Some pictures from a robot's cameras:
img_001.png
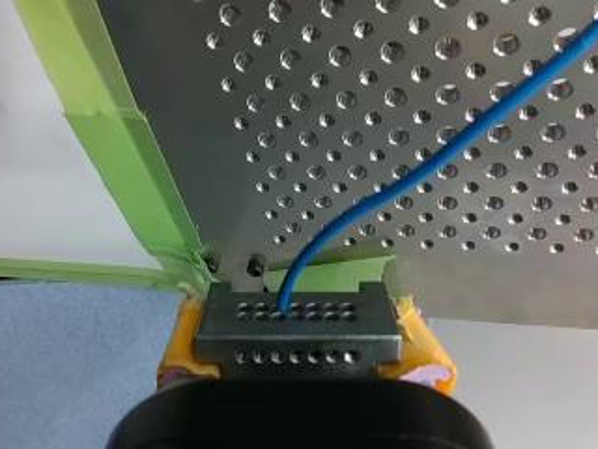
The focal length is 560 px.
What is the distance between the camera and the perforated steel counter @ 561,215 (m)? 0.266
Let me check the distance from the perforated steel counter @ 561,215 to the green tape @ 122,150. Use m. 0.219
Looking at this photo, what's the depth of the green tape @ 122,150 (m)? 0.294
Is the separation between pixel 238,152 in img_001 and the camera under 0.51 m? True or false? true
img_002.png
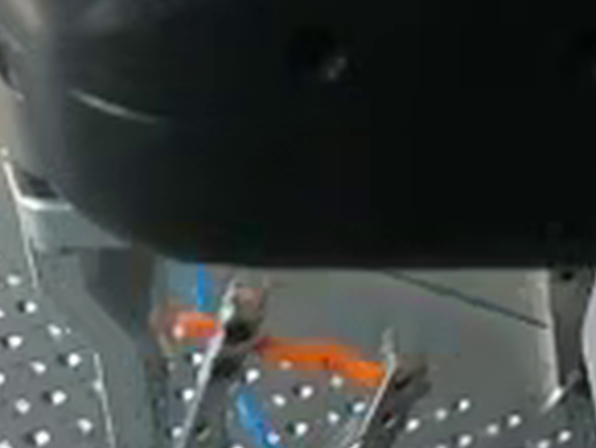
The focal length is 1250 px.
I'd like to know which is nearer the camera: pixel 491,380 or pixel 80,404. pixel 80,404
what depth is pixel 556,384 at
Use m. 0.480
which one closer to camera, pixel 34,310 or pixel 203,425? pixel 203,425
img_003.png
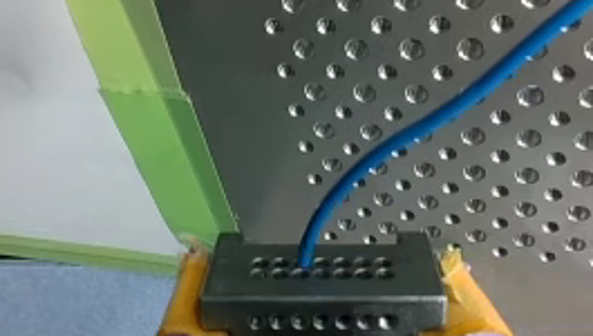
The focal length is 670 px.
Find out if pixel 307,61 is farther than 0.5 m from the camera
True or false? false
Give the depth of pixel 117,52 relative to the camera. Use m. 0.287
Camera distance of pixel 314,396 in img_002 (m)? 0.432
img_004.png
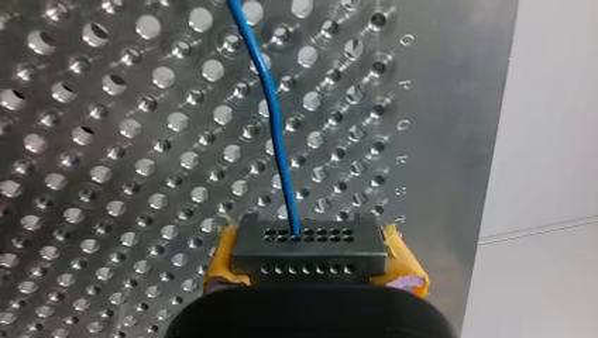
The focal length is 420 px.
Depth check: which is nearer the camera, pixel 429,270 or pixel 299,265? pixel 299,265
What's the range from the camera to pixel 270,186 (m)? 0.212
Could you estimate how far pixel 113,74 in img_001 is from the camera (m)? 0.258
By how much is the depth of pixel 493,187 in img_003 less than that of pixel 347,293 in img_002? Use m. 0.209
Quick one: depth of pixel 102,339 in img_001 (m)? 0.460
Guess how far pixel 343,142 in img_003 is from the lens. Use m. 0.287
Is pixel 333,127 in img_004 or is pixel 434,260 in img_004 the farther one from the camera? pixel 434,260 in img_004
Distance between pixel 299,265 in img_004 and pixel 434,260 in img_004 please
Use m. 0.169
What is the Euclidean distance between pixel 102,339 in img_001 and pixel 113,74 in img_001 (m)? 0.271
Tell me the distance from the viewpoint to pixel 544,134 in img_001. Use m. 0.236
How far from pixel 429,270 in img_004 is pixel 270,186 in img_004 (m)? 0.121
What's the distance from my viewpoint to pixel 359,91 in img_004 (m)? 0.191
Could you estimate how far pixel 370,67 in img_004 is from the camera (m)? 0.185
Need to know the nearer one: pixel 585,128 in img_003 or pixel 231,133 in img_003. pixel 585,128 in img_003
